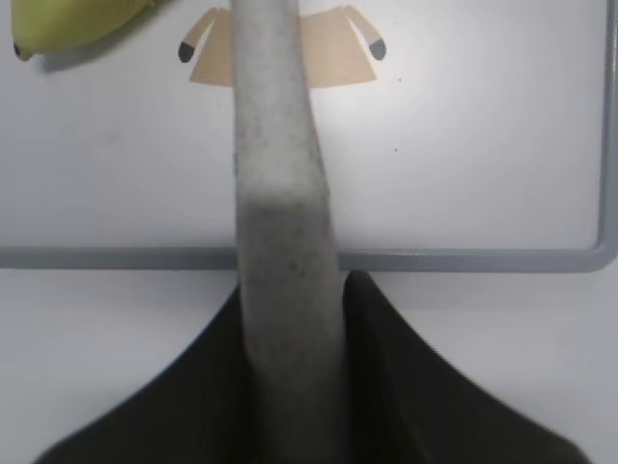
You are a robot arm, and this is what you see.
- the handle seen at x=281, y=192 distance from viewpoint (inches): 3.4
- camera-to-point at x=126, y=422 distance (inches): 2.5
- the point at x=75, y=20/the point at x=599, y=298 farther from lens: point at x=599, y=298
